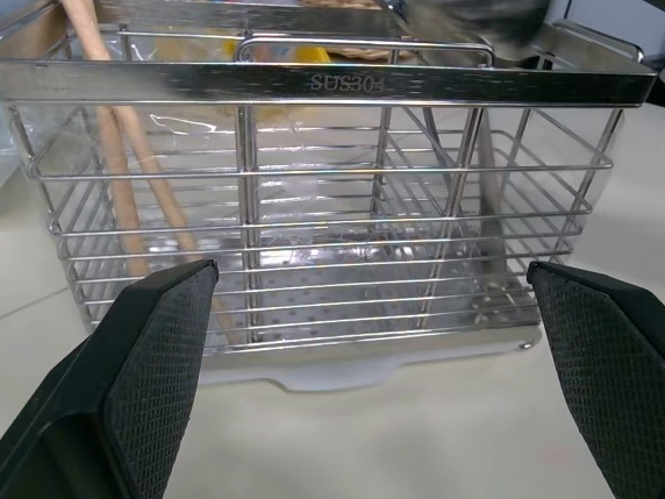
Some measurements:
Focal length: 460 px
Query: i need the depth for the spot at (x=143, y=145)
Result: Somewhere near 17.3 centimeters.
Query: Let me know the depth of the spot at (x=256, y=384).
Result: About 20.8 centimeters from the camera.
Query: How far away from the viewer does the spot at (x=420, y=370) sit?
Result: 22.0 centimeters from the camera.
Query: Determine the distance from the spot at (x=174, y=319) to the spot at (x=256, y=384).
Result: approx 13.9 centimeters
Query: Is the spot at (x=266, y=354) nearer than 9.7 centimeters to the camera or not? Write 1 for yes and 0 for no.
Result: 0
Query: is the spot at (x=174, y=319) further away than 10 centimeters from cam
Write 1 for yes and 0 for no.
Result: 0
